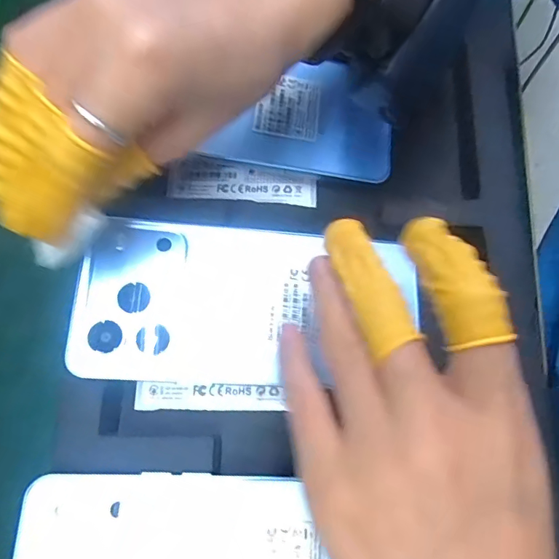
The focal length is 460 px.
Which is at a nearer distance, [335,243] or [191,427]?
[335,243]

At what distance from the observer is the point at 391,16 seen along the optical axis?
0.603 feet

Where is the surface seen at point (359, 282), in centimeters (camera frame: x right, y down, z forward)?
(2.9, 0.1, 16.7)

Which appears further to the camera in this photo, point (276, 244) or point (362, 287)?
point (276, 244)

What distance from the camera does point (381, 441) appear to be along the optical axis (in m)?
0.135

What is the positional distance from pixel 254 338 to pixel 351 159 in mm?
111

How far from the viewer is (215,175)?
261 mm

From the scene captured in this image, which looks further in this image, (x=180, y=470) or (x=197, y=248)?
(x=197, y=248)

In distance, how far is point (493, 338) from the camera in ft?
0.417

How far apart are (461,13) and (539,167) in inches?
48.38

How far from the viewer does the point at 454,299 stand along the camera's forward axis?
132 millimetres

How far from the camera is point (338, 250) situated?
17.8cm

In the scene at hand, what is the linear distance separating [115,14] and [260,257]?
0.383ft

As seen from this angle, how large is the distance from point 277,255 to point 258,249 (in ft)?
0.033

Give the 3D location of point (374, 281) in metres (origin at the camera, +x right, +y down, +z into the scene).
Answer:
(0.034, 0.001, 0.164)

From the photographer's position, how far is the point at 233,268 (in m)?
0.221

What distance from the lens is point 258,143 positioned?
0.246 meters

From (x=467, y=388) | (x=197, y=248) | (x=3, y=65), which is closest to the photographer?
(x=467, y=388)

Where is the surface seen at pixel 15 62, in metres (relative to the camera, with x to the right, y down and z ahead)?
(-0.091, -0.075, 0.157)

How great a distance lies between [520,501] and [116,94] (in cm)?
16.5

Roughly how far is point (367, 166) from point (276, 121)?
0.055 metres

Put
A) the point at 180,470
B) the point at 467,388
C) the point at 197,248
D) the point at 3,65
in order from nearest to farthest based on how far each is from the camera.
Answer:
the point at 467,388
the point at 3,65
the point at 180,470
the point at 197,248

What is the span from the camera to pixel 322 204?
253 millimetres
